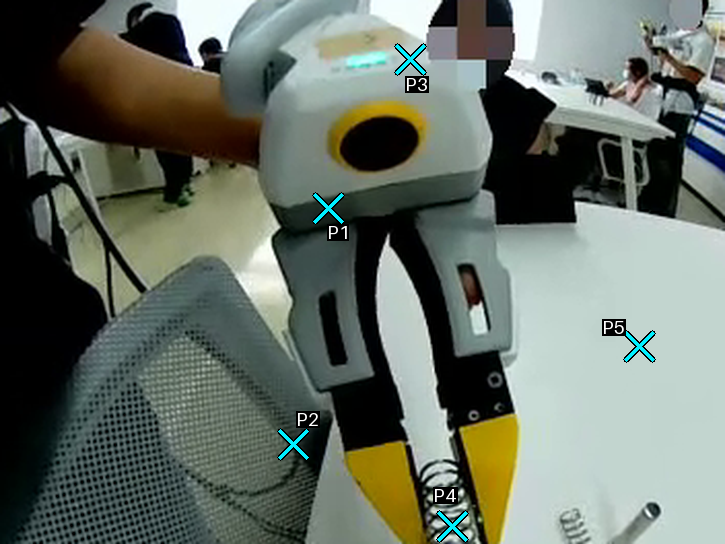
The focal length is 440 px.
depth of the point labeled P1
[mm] 151 millimetres.
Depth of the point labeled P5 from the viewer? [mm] 386 millimetres.
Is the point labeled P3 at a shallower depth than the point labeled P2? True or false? True.
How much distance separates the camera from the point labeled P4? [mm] 121 millimetres.
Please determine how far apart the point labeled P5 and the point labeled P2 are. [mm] 359 millimetres.
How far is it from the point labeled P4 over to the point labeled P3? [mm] 143 millimetres.
